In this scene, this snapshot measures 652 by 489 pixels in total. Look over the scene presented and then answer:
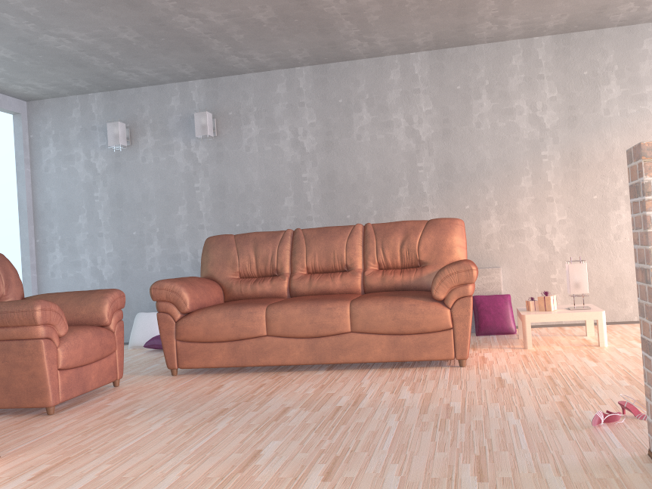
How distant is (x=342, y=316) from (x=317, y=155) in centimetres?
223

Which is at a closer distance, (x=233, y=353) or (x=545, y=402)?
(x=545, y=402)

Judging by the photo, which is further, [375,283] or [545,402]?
[375,283]

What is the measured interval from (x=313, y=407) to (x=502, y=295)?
8.87ft

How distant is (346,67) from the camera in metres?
6.04

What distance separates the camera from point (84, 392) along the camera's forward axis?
3873 mm

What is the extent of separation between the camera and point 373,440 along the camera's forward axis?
272 cm

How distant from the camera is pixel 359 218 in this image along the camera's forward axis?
602cm

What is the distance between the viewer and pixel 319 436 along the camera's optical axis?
111 inches

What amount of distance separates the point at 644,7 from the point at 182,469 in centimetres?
476

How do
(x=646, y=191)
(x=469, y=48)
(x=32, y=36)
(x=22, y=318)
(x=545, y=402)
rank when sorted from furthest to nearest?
1. (x=469, y=48)
2. (x=32, y=36)
3. (x=22, y=318)
4. (x=545, y=402)
5. (x=646, y=191)

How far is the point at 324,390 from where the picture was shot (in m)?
3.75

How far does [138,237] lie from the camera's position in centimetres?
647

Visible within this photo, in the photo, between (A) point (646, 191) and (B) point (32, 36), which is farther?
(B) point (32, 36)

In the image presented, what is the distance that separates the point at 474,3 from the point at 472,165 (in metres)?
1.49

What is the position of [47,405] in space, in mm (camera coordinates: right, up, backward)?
(-1480, -854, -3572)

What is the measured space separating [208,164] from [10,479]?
4116 mm

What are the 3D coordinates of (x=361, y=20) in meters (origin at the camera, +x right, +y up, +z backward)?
(0.26, 1.67, -4.97)

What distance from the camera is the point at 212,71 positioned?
6075mm

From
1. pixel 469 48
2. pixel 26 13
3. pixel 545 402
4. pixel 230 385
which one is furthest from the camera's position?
pixel 469 48

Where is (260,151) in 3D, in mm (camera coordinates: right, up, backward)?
(-610, 863, -6208)

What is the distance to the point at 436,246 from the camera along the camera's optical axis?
4.86 meters

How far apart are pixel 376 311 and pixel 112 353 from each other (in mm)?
1674
